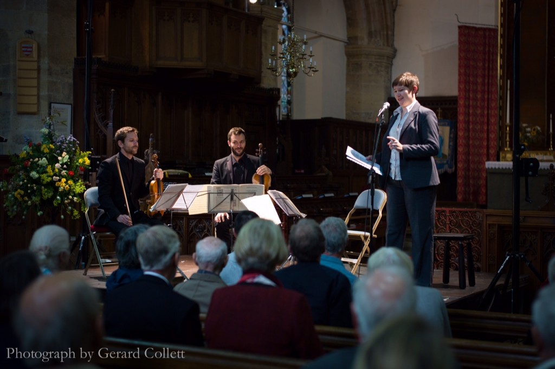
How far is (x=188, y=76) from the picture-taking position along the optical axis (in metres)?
12.4

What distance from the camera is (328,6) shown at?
17.7 meters

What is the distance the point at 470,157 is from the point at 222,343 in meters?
14.0

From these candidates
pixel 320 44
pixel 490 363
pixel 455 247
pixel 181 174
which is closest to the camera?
pixel 490 363

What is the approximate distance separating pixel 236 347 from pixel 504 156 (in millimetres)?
8460

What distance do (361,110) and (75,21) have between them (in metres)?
8.95

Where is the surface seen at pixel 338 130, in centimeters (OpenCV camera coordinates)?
(150, -133, 1681)

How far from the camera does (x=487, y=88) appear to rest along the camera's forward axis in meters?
15.8

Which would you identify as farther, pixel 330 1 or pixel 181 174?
pixel 330 1

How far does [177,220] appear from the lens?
896cm

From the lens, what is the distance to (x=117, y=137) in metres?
6.42

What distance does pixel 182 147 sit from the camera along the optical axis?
1316 cm

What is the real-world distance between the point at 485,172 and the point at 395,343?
14851 millimetres

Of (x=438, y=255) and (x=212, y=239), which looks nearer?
(x=212, y=239)

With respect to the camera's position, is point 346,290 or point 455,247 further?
point 455,247

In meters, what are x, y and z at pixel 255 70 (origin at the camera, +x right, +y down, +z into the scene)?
(-0.43, -2.21, 13.25)

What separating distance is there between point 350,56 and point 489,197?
880cm

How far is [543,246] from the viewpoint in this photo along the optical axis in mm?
7668

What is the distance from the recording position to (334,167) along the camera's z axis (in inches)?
654

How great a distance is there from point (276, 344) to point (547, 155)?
8825mm

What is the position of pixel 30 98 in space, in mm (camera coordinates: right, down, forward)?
(-3875, -1353, 10742)

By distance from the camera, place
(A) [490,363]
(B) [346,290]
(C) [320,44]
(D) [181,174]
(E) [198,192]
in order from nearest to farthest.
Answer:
(A) [490,363], (B) [346,290], (E) [198,192], (D) [181,174], (C) [320,44]

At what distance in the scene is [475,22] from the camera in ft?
55.3
